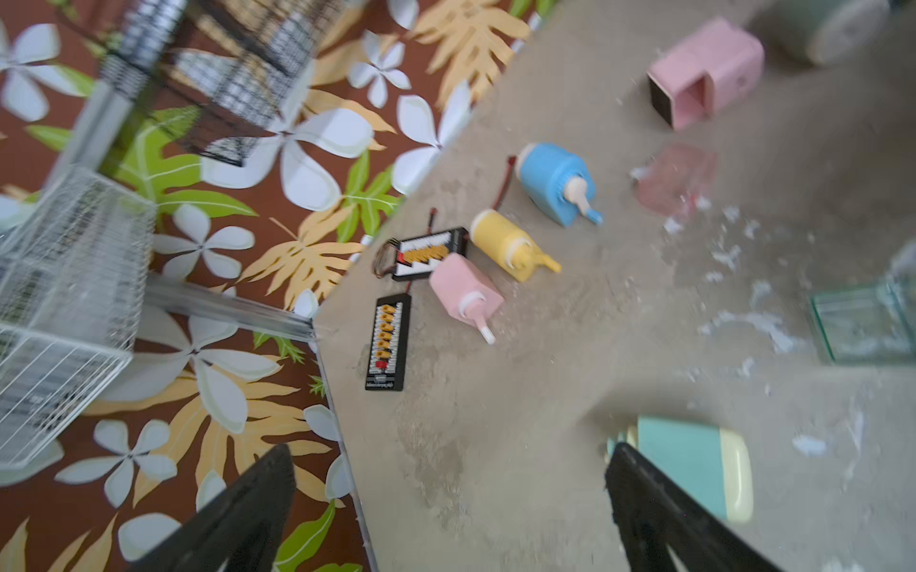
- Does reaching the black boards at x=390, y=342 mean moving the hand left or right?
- I'm going with left.
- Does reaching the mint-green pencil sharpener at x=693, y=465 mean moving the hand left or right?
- I'm going with right.
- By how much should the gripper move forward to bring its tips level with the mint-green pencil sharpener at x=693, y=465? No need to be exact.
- Estimated 8 cm.
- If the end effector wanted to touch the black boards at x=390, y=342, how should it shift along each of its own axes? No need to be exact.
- In the end effector's own frame, reaching the black boards at x=390, y=342 takes a move of 10 cm to the left, 22 cm down and 35 cm forward.
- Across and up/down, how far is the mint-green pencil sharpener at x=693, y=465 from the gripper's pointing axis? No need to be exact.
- Move 16 cm to the right and 11 cm down.
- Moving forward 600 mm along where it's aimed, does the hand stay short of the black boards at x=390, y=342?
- No.
